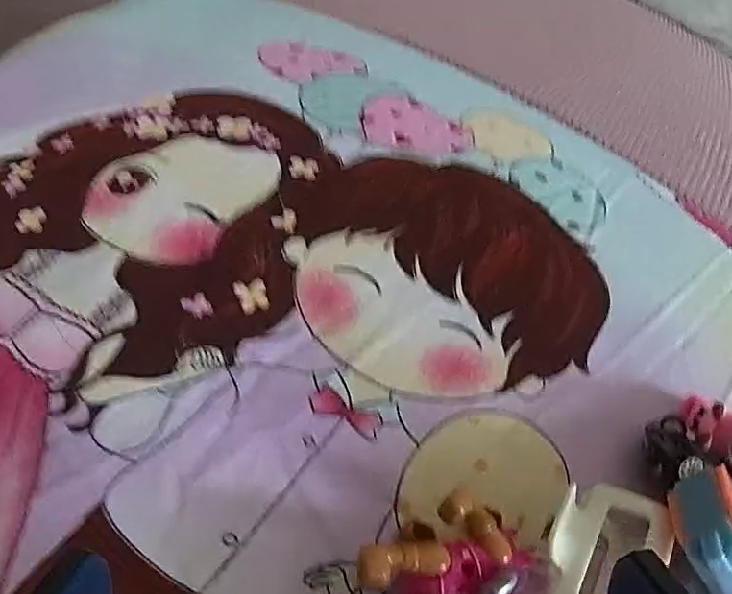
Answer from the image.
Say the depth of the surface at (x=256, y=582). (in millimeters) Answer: approx. 159 millimeters
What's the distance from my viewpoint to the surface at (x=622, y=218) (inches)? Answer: approx. 12.2 inches
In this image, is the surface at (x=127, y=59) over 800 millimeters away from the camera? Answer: no
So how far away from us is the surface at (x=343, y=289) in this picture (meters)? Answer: approx. 0.235 meters
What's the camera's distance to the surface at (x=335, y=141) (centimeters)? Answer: approx. 29.4 centimeters
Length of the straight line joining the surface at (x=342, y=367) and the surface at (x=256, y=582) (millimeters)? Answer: approx. 84 millimeters
